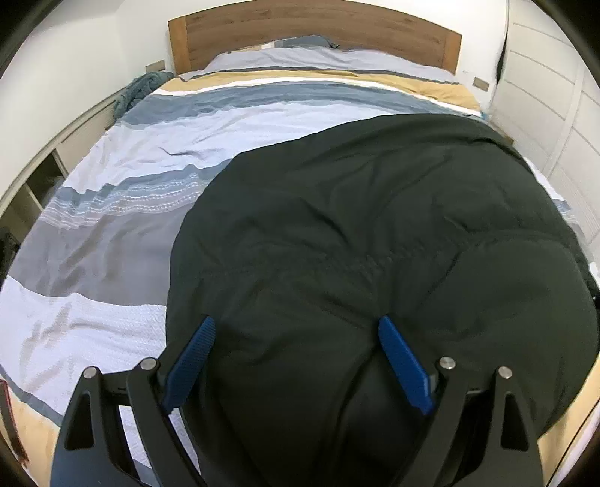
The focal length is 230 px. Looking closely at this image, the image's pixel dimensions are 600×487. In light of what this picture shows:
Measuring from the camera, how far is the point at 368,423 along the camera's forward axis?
0.265 ft

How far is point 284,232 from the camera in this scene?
0.486 feet

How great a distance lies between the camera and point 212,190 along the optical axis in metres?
0.18

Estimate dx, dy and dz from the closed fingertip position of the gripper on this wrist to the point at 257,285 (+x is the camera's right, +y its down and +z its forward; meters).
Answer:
(-0.023, -0.015, 0.000)

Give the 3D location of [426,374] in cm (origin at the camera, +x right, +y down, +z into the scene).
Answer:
(4.3, 4.0, 5.9)

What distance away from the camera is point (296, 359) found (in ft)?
0.34

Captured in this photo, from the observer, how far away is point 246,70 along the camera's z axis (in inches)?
32.98

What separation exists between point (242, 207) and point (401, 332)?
0.416 ft

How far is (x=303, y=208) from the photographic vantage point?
0.492 ft

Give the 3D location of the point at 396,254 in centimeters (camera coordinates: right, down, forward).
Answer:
(6.0, 0.1, 13.1)

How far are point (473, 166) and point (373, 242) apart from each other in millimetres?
128

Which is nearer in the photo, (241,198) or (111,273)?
(241,198)

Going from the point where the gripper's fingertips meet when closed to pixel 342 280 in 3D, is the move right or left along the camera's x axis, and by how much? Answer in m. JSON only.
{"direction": "right", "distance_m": 0.026}

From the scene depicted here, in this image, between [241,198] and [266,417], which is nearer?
[266,417]

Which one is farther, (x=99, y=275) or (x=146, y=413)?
(x=99, y=275)

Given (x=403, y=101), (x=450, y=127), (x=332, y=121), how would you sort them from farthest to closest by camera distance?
(x=403, y=101)
(x=332, y=121)
(x=450, y=127)

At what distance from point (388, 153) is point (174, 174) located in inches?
13.40

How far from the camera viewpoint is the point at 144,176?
35.0 centimetres

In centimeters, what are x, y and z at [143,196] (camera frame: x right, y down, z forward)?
(-25.0, -9.0, 30.9)

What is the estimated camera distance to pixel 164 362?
6.6 centimetres

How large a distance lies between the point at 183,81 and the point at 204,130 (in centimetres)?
78.4

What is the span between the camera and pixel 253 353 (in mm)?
108

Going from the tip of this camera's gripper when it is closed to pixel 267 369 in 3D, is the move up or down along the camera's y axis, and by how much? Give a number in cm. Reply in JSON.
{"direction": "down", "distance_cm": 2.4}

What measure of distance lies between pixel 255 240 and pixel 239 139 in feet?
1.13

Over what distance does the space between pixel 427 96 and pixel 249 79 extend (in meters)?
0.83

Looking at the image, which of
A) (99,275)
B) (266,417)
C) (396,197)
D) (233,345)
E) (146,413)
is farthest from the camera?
(99,275)

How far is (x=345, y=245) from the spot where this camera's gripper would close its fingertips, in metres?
0.05
